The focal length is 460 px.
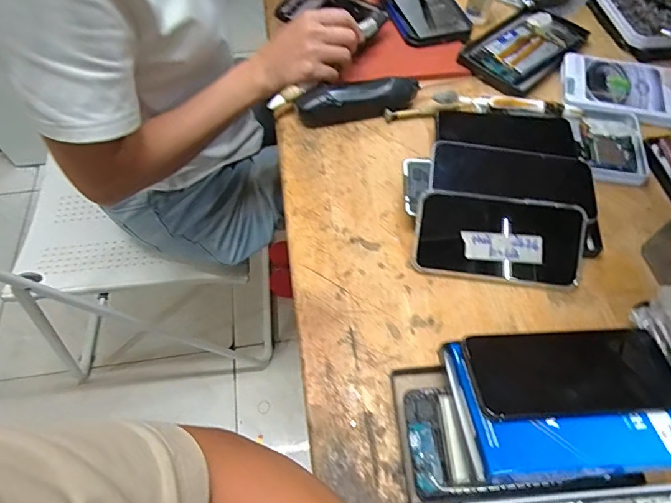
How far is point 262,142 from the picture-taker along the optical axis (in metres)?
0.73

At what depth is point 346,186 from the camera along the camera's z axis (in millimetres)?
487

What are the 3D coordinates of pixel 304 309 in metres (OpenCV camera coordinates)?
(-0.028, 0.052, 0.412)

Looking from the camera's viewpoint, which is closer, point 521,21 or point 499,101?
point 499,101

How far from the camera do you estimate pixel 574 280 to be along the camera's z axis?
1.363 ft

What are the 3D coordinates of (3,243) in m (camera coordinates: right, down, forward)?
(-0.968, -0.023, 1.328)

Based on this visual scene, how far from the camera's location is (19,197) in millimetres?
1283

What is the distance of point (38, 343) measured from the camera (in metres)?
1.08

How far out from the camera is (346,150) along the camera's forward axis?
51.5 cm

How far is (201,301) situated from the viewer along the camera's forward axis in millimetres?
1142

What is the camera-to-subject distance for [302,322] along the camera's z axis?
406 mm

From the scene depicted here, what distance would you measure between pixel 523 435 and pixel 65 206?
32.17 inches

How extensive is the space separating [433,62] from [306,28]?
176 millimetres

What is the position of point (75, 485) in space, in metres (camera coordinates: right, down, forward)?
(-0.121, 0.109, 0.212)

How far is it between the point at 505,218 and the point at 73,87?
1.298 feet

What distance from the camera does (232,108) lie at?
0.52m

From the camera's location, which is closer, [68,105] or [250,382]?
[68,105]

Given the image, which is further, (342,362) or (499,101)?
(499,101)

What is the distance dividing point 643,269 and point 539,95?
9.29 inches

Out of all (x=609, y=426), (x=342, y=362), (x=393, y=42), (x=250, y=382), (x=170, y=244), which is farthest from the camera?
(x=250, y=382)

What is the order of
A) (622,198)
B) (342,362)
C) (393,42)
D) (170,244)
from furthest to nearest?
(170,244) > (393,42) > (622,198) > (342,362)

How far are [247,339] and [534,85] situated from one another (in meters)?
0.83

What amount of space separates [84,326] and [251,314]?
1.240 ft
